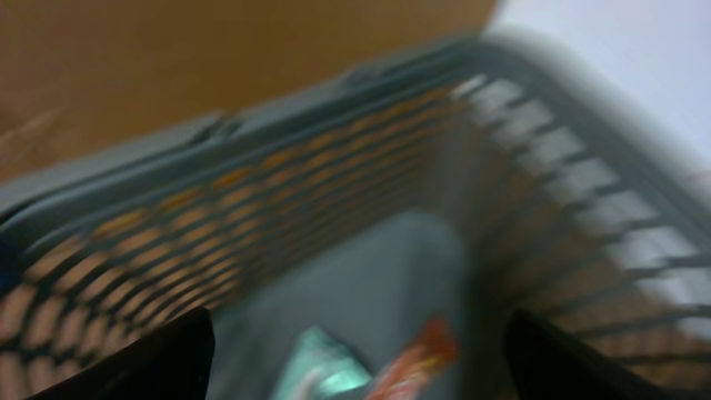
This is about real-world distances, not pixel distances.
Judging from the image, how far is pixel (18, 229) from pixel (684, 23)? Approximately 59.9 centimetres.
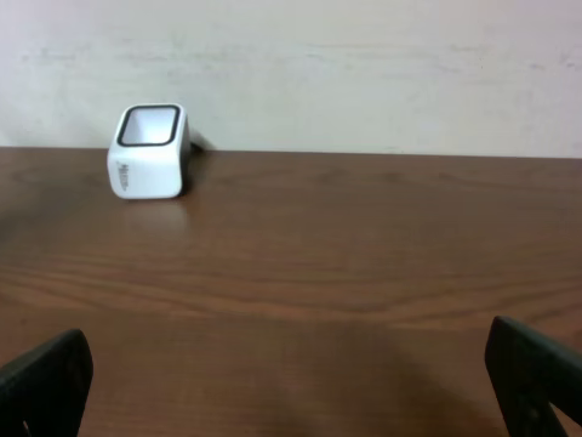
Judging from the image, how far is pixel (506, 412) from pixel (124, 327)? Approximately 29.3 centimetres.
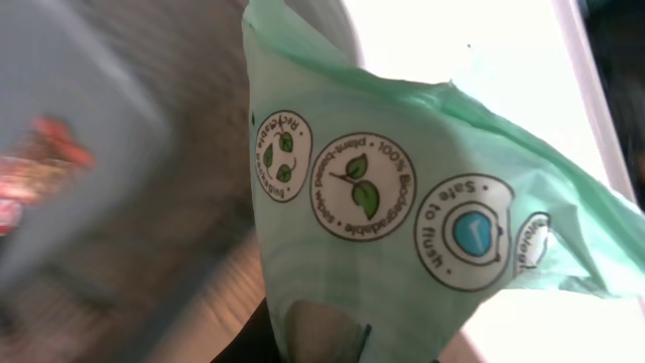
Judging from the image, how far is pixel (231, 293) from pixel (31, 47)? Approximately 33.5 centimetres.
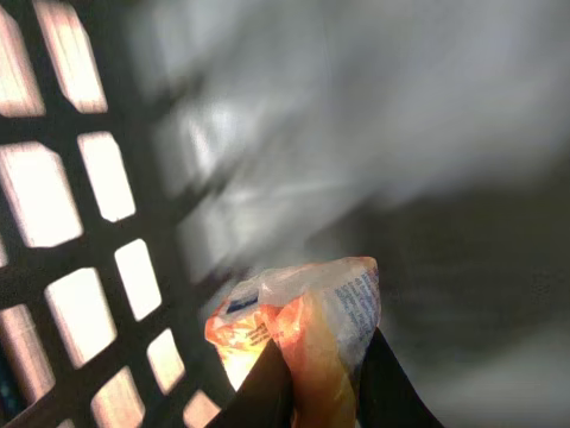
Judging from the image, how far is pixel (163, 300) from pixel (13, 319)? Approximately 5.0 centimetres.
